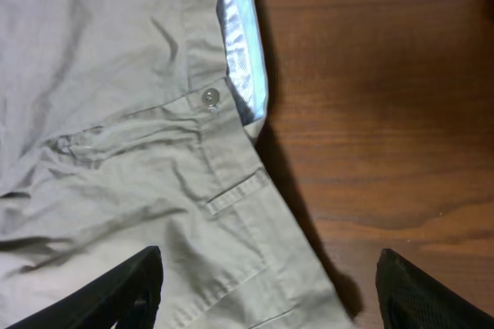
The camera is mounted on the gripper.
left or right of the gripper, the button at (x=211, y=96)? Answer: The side of the gripper that the button at (x=211, y=96) is on is the left.
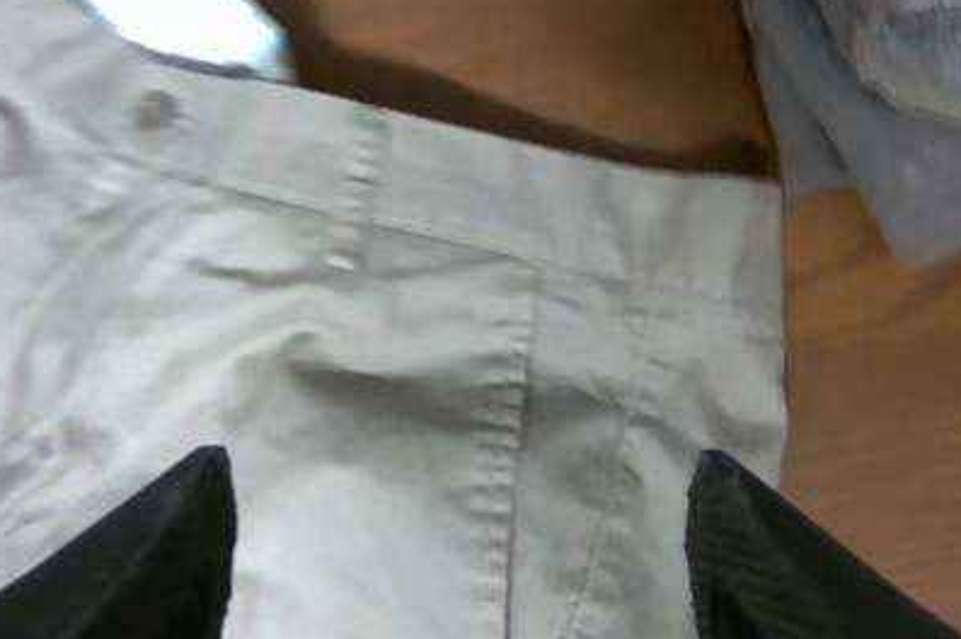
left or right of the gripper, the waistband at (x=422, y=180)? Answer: The side of the gripper that the waistband at (x=422, y=180) is on is the left.
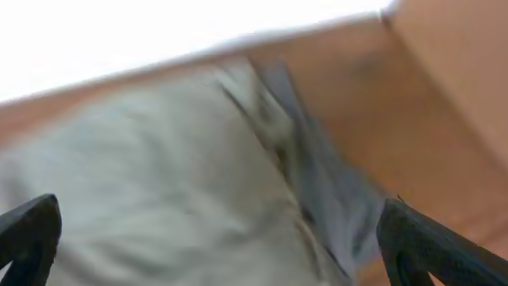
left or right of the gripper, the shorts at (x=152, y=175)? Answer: The side of the gripper that the shorts at (x=152, y=175) is on is the left.
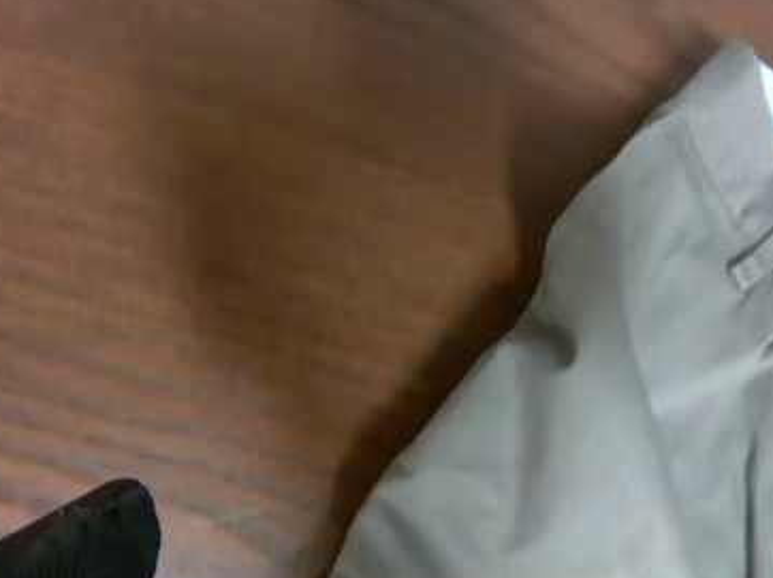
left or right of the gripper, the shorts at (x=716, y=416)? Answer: The side of the gripper that the shorts at (x=716, y=416) is on is the right.
